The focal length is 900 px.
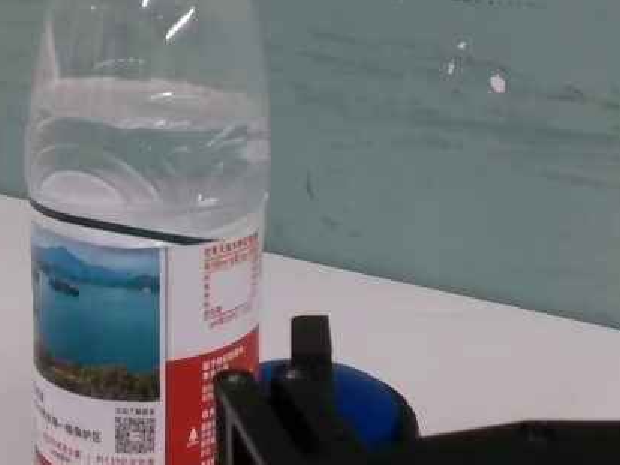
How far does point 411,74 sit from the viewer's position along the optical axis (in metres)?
0.506

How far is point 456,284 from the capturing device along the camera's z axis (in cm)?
53.2

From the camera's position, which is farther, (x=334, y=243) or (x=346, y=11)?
(x=334, y=243)

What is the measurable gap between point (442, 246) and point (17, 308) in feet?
0.782

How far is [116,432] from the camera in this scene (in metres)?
0.231

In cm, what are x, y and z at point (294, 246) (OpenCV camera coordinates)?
(-1.0, 0.9, 56.8)

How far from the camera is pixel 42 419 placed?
242 millimetres

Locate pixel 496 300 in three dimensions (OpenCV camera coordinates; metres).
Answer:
(0.107, 0.039, 0.525)

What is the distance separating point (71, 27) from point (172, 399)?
0.096m

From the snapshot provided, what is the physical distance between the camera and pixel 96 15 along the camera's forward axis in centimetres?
21.5

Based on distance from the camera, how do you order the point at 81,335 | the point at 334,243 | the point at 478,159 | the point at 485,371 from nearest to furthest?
the point at 81,335 < the point at 485,371 < the point at 478,159 < the point at 334,243

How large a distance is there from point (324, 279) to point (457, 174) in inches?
3.89

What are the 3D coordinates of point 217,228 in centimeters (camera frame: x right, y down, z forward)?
(-2.3, -0.1, 22.3)

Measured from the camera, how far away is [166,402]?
0.755ft

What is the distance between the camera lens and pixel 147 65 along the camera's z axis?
0.690ft

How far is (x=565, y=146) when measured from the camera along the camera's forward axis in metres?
0.484

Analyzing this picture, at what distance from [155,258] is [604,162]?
1.070ft

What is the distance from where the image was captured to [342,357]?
0.444m

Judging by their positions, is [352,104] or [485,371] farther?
[352,104]

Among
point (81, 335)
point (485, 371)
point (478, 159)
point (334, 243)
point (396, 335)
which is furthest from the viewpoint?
point (334, 243)

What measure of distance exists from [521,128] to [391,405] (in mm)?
216

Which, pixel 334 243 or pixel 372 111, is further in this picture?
pixel 334 243

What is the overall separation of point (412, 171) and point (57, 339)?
1.064 ft
